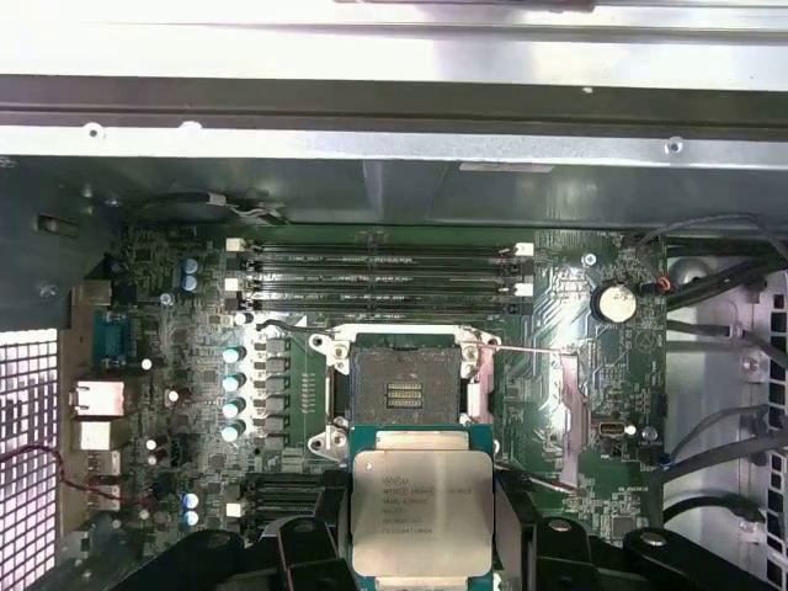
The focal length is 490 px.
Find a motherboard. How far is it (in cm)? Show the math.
Location: (255, 341)
Edge pixels: (78, 390), (663, 390)
Size in the image = 663 − 78 = 585 px
Physical size ≈ 30.2 cm
Depth = focal length × physical size ÷ size in the image = 490 × 30.2 ÷ 585 = 25.3 cm
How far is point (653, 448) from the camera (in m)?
0.265
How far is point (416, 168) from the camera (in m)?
0.154
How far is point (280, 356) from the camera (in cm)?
26.4
